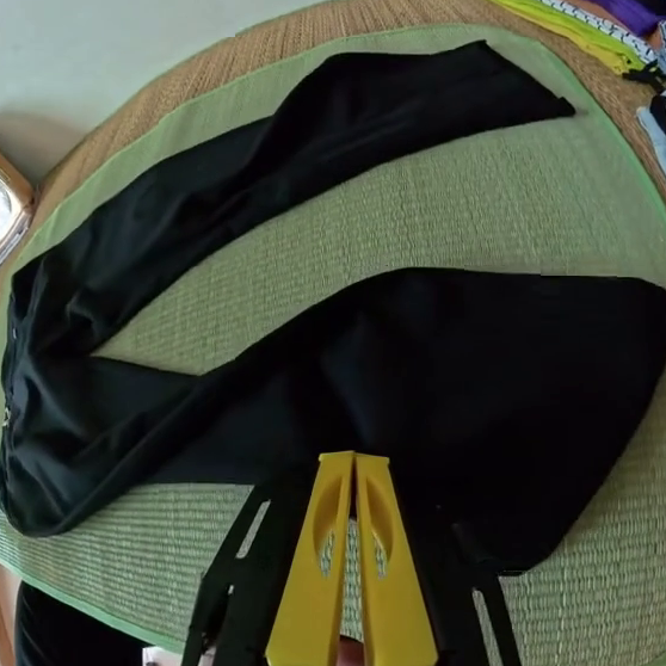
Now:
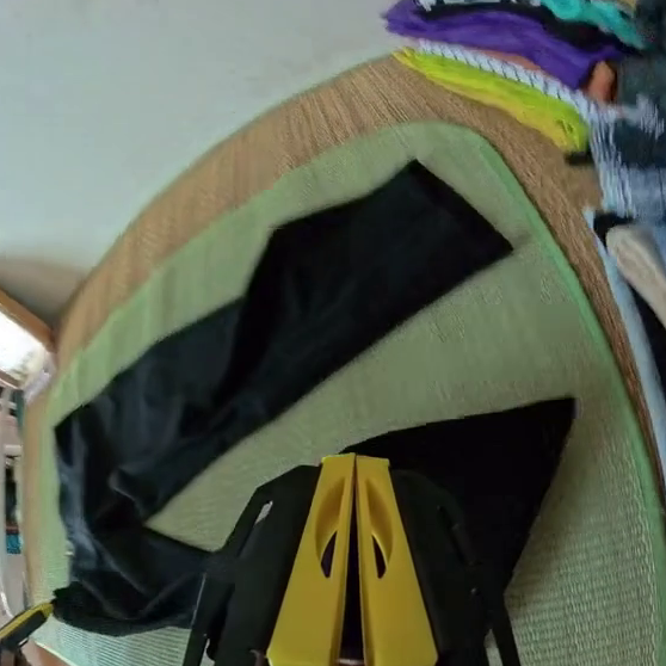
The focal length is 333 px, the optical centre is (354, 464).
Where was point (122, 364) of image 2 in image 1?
[111, 194]
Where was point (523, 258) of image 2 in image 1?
[584, 124]
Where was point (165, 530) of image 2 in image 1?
[124, 352]
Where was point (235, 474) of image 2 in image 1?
[233, 266]
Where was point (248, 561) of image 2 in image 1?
on the gripper
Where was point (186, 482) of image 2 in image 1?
[165, 288]
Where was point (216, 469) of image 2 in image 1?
[208, 266]
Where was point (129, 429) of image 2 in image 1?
[105, 252]
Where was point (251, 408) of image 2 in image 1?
[270, 197]
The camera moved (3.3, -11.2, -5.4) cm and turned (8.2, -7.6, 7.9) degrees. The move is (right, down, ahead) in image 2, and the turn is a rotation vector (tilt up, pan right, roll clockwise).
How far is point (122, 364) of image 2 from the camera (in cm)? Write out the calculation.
Same point in image 1: (111, 194)
Lens distortion: too large to triangulate
Estimated depth ≈ 42.6 cm
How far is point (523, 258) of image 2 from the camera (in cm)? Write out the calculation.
Same point in image 1: (584, 124)
Lens distortion: too large to triangulate
Estimated depth ≈ 20.1 cm
